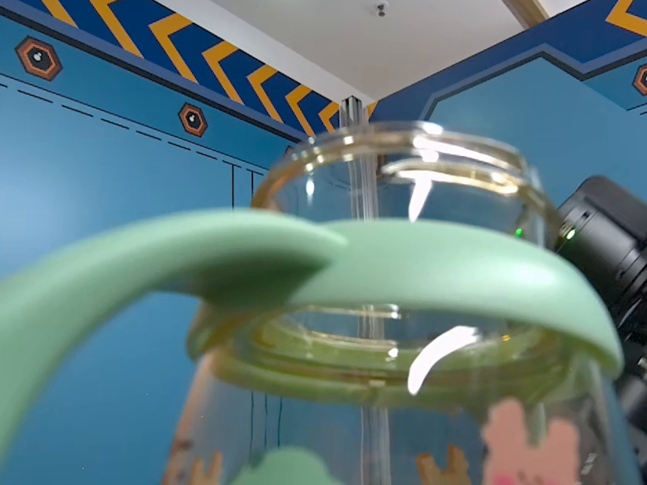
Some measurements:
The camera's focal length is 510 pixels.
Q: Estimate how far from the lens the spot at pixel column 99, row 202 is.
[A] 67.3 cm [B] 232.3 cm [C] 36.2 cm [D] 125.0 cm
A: [A]
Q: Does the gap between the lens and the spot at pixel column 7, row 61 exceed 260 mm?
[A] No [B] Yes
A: [B]
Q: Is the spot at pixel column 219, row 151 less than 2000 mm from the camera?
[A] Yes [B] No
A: [A]
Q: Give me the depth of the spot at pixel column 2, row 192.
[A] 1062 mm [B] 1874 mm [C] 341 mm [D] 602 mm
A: [D]
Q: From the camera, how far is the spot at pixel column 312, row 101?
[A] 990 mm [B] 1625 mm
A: [A]
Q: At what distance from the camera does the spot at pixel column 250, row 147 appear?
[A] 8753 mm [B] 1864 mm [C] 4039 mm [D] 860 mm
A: [D]
